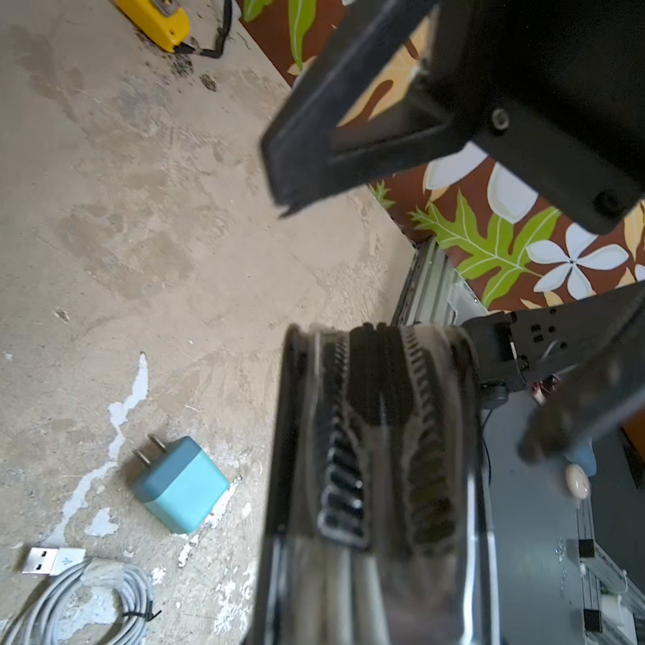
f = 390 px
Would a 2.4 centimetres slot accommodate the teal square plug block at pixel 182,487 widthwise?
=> no
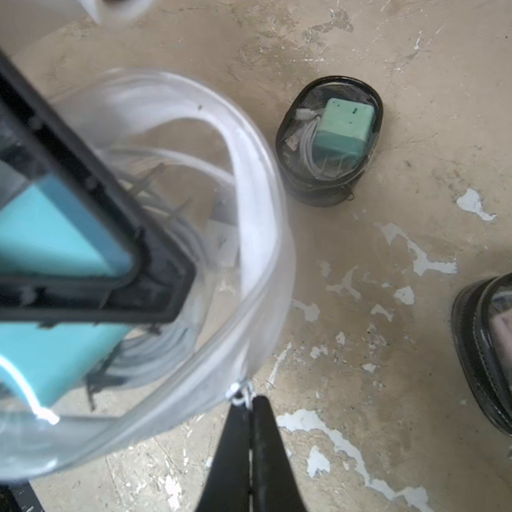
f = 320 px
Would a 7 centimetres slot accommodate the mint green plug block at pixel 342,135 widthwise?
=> yes
